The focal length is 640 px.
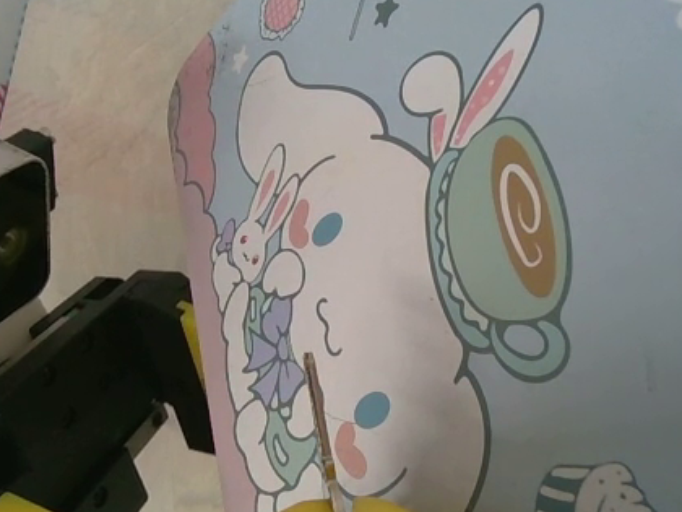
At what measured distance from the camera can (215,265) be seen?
14.7cm

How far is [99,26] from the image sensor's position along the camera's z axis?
43.1 cm

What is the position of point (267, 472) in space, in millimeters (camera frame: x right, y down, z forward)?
(-14, 42, 120)

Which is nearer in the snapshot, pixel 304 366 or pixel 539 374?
pixel 539 374

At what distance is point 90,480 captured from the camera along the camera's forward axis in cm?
18.3

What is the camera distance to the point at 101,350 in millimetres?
188

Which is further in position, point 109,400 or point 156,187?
point 156,187

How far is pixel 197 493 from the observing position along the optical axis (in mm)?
261

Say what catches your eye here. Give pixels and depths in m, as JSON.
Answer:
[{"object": "key", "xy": [325, 444], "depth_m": 0.105}]

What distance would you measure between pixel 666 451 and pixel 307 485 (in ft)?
0.208

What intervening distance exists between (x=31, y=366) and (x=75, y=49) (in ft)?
1.167

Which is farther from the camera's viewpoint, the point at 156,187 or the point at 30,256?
the point at 156,187

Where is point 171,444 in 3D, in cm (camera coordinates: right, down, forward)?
(-7.7, 8.5, 28.2)

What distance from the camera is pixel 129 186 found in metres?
0.358

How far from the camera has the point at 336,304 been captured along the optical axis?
11.2 centimetres

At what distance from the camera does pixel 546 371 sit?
0.082 metres

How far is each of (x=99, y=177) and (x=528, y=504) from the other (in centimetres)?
36.2

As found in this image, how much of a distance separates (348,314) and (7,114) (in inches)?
21.97
